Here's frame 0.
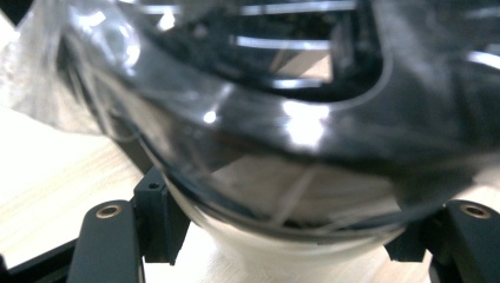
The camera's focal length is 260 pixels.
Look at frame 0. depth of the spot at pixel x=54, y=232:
6.4 in
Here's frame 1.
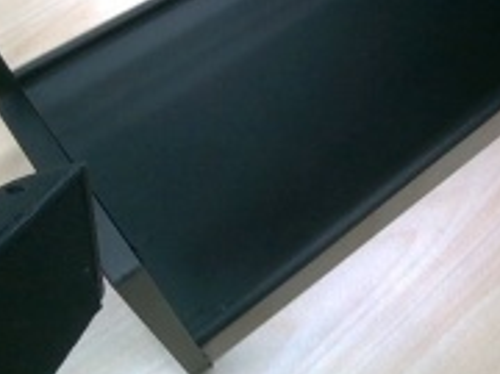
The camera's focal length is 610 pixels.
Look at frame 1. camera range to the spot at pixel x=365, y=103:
13.0 in
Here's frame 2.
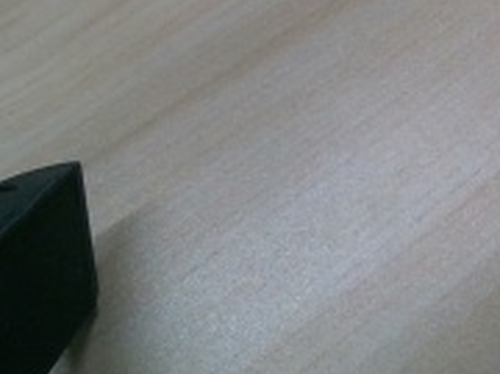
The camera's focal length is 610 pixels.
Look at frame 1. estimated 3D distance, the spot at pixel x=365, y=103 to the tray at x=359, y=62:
1.2 in
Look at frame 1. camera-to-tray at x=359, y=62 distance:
13.6 in
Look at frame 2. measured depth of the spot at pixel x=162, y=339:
3.6 in
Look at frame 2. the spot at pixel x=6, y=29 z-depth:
4.8 in
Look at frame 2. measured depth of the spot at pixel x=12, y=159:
4.3 in
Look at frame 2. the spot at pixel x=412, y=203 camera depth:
3.7 in
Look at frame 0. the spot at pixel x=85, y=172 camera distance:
7.3 in
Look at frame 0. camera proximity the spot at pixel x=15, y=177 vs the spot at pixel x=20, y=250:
the spot at pixel x=20, y=250
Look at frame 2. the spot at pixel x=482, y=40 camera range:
4.2 in
